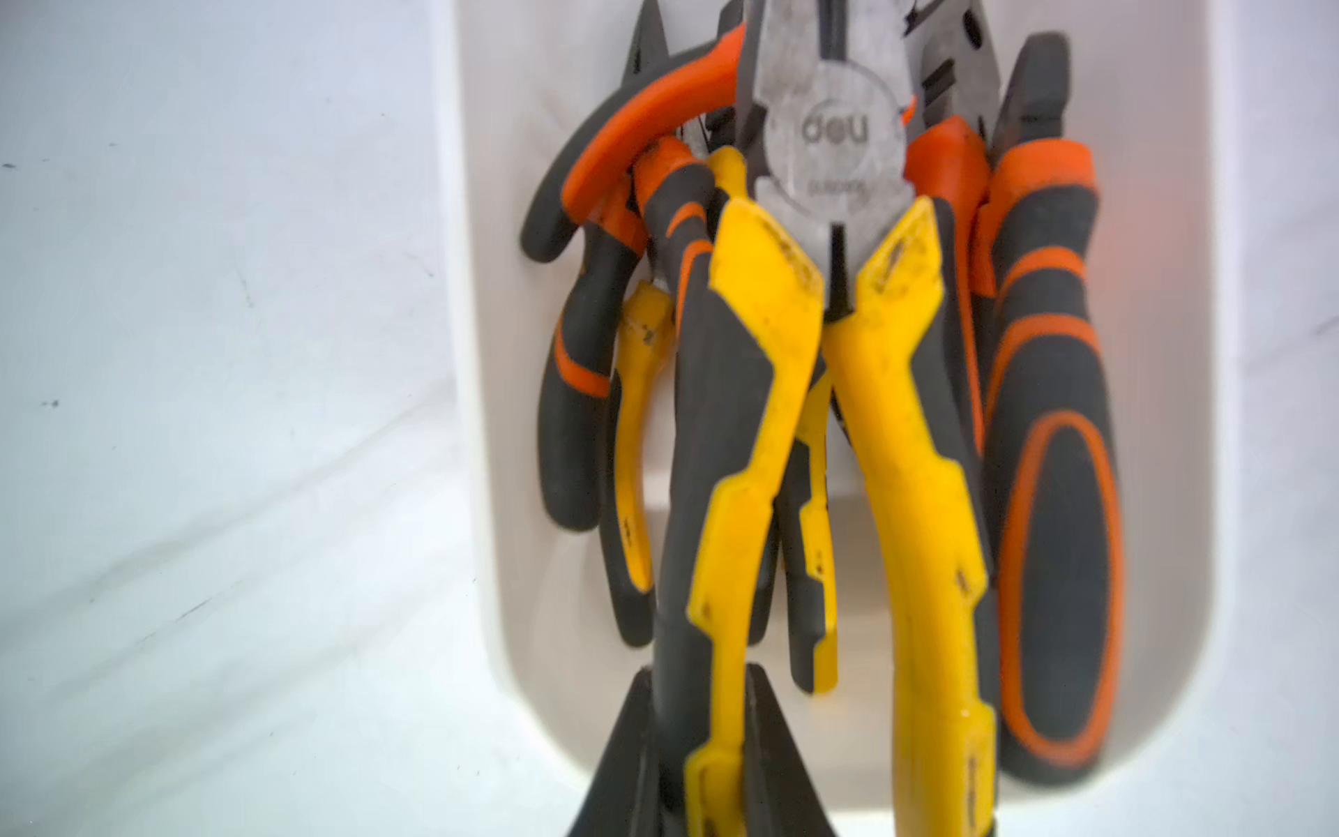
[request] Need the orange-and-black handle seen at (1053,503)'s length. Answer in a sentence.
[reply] I make the orange-and-black handle seen at (1053,503) about 0.140 meters.
